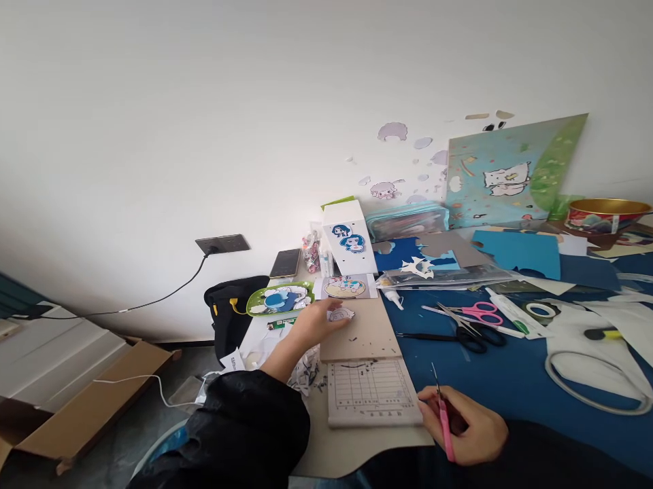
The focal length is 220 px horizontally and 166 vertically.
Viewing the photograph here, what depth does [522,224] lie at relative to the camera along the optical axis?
2.163 feet

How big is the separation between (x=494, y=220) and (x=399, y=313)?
49.4 centimetres

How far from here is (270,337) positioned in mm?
449

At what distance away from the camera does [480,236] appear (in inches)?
22.13

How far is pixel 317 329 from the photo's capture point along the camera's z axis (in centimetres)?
32.2

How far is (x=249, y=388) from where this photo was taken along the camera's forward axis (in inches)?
9.79

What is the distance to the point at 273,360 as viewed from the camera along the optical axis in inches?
11.45

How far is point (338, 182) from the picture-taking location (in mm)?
602

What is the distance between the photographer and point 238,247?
2.609ft

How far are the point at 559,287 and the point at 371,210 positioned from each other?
456mm

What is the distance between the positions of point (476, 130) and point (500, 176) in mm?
167

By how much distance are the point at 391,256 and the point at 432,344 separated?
238 mm

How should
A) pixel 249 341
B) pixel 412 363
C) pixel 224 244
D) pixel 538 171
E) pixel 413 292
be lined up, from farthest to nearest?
pixel 224 244 > pixel 538 171 > pixel 413 292 > pixel 249 341 > pixel 412 363

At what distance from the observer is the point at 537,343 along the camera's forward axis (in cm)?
36.3

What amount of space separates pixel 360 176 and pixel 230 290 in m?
0.680

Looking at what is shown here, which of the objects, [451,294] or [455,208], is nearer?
[451,294]

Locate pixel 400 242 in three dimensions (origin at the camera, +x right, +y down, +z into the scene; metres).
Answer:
(0.188, -0.009, 0.561)

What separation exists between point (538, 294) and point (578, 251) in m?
0.169

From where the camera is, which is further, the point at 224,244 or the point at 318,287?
the point at 224,244

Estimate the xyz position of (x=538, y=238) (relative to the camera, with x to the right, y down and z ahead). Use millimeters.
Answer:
(508, -21, 538)

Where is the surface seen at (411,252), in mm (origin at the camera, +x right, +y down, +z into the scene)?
(198, 23, 512)

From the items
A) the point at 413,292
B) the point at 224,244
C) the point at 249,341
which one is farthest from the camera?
the point at 224,244
